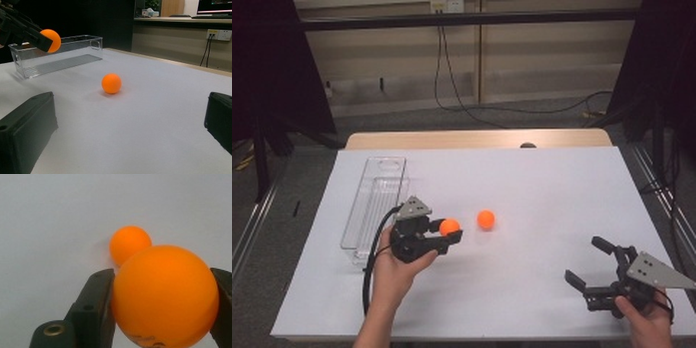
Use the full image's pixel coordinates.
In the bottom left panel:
What distance is the held ball at pixel (x=164, y=299) from the camera at? The held ball at pixel (x=164, y=299) lies at roughly 0.067 meters from the camera.
What distance is the spot at pixel (x=99, y=180) from the camera at? The spot at pixel (x=99, y=180) lies at roughly 0.328 meters from the camera.
What distance is the spot at pixel (x=24, y=230) from the camera at? The spot at pixel (x=24, y=230) lies at roughly 0.252 meters from the camera.
What distance is the spot at pixel (x=73, y=249) from the camera at? The spot at pixel (x=73, y=249) lies at roughly 0.243 meters from the camera.
What distance is the spot at pixel (x=75, y=323) from the camera at? The spot at pixel (x=75, y=323) lies at roughly 0.071 meters from the camera.
What distance is the spot at pixel (x=84, y=278) from the camera at? The spot at pixel (x=84, y=278) lies at roughly 0.221 meters from the camera.
What's nearer the camera in this picture, the spot at pixel (x=83, y=261) or the spot at pixel (x=158, y=270)? Between the spot at pixel (x=83, y=261) and the spot at pixel (x=158, y=270), the one more in the foreground is the spot at pixel (x=158, y=270).
How long would a straight line from the held ball at pixel (x=164, y=299) to the spot at pixel (x=83, y=261) be? Going straight from the held ball at pixel (x=164, y=299) to the spot at pixel (x=83, y=261) covers 0.173 meters.
